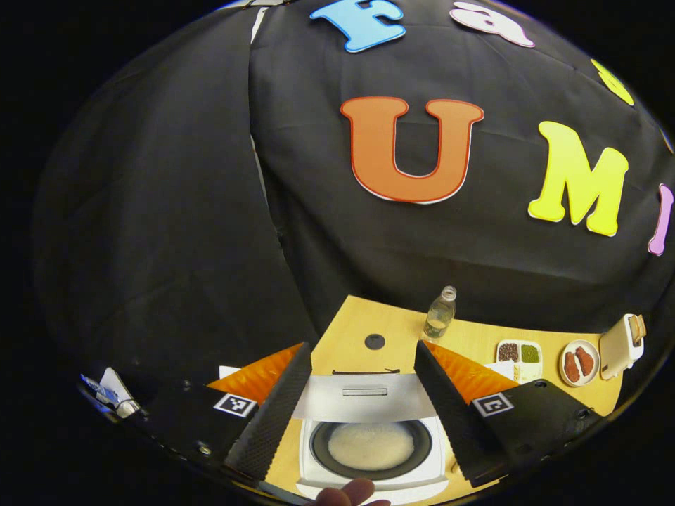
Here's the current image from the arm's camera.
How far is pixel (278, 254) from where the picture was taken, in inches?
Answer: ~27.2in
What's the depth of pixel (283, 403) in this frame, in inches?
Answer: ~3.5in
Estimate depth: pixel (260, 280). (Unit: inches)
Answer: ~26.8in
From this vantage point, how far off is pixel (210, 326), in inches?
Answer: ~23.8in
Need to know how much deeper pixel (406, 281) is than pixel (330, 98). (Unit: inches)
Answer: ~7.8in
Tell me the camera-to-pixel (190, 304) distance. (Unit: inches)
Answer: ~21.2in
